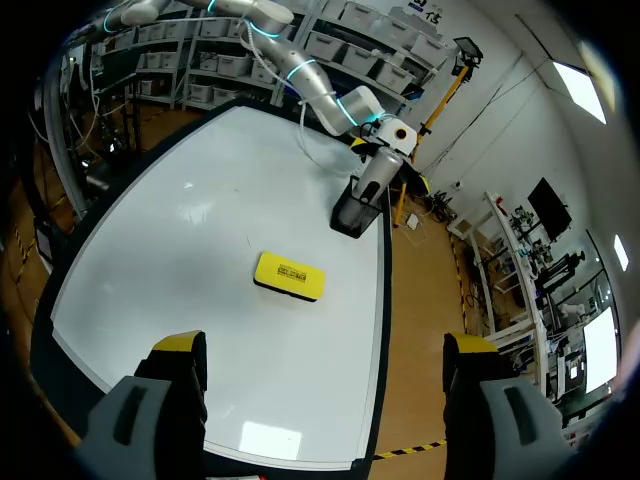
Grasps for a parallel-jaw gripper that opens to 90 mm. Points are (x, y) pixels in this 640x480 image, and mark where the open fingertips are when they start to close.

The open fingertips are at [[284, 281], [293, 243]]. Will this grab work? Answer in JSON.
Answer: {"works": false, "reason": "finger_hits_object"}

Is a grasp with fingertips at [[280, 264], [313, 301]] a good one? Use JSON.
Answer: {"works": false, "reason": "too_narrow"}

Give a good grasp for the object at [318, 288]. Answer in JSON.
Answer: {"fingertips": [[282, 304], [293, 258]]}

